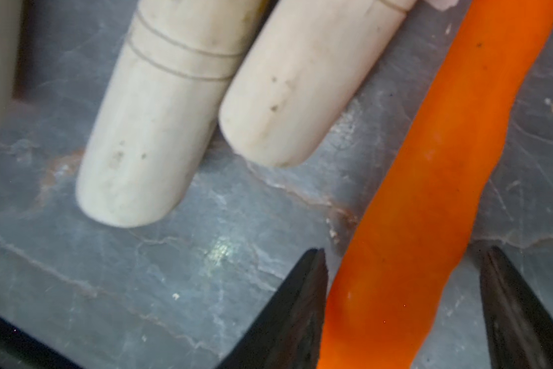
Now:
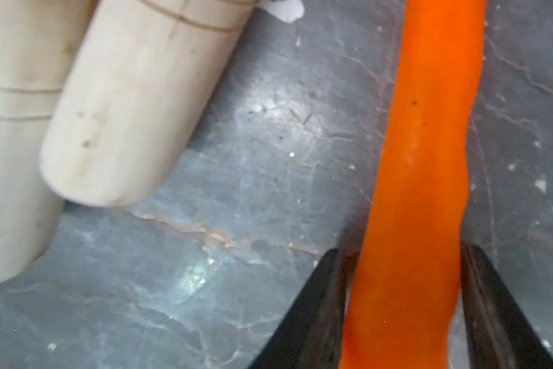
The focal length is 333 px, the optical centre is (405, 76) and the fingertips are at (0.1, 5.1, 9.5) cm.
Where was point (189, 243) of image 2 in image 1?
[314, 215]
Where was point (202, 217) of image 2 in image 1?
[330, 191]
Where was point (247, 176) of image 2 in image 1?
[379, 156]
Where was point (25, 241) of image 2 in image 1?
[175, 190]
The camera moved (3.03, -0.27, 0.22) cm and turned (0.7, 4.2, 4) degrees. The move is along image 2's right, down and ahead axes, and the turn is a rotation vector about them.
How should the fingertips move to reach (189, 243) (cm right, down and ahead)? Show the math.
Same point in image 1: (314, 215)
Lens distortion: small
Without the rotation = (314, 215) rotated by (-0.7, -4.2, -4) degrees = (297, 230)
Shift in x = 297 − 189 = 108 px
Pixels from centre = 297 − 405 = -108 px
Depth = (focal length × move right − pixels from centre × move ahead) ÷ shift = (333 × 3.03 − (-108) × 0.22) ÷ 108 = (1008.99 − (-23.76)) ÷ 108 = 1032.75 ÷ 108 = 9.6 cm
Right of the camera ≈ -6.2 cm
Down from the camera ≈ 4.5 cm
From the fingertips = (right, down, depth) − fingertips = (-6.2, 4.5, 9.6) − (0.1, 5.1, 9.5) = (-6.3, -0.6, 0.1) cm
Would closing now pinch that exact spot? no
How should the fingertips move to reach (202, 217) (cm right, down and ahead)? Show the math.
Same point in image 1: (330, 191)
Lens distortion: small
Without the rotation = (330, 191) rotated by (-0.7, -4.2, -4) degrees = (312, 204)
Shift in x = 312 − 202 = 110 px
Pixels from centre = 312 − 405 = -93 px
Depth = (focal length × move right − pixels from centre × move ahead) ÷ shift = (333 × 3.03 − (-93) × 0.22) ÷ 110 = (1008.99 − (-20.46)) ÷ 110 = 1029.45 ÷ 110 = 9.4 cm
Right of the camera ≈ -5.7 cm
Down from the camera ≈ 3.7 cm
From the fingertips = (right, down, depth) − fingertips = (-5.7, 3.7, 9.4) − (0.1, 5.1, 9.5) = (-5.8, -1.4, -0.1) cm
Would closing now pinch that exact spot? no
